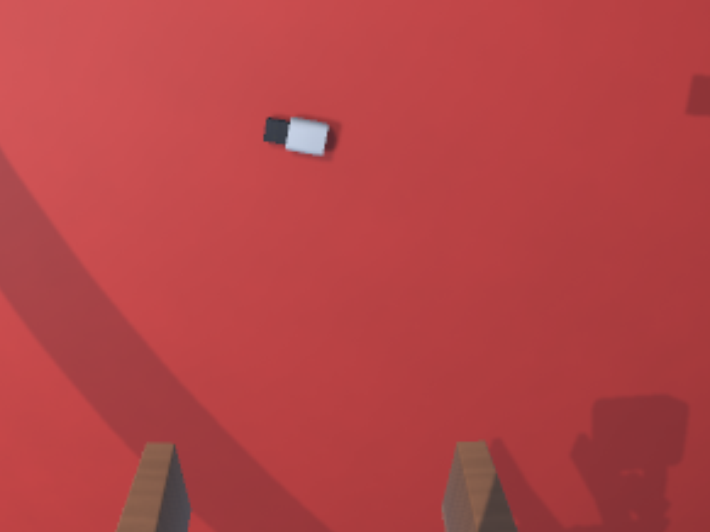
What is the depth value of the plug seen at (296,135) in centimeters?
Answer:
29.6
So how far is the surface at (213,64) from the plug seen at (296,135) in centimeters?
Answer:
5.6
What is the distance between the camera and the surface at (213,64) in centimeters?
Answer:
28.6
State how much farther from the camera the surface at (337,496) is than the surface at (481,76). In centimeters, please.
Answer:
15.2
